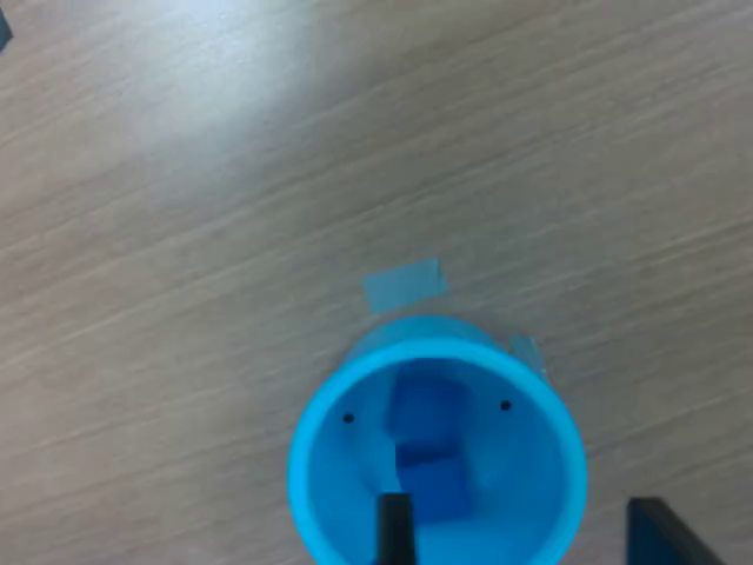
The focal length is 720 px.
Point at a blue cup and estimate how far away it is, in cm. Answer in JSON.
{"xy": [502, 499], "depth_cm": 28.7}
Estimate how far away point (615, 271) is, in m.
0.30
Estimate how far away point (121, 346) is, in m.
0.31
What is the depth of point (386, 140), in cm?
29.2
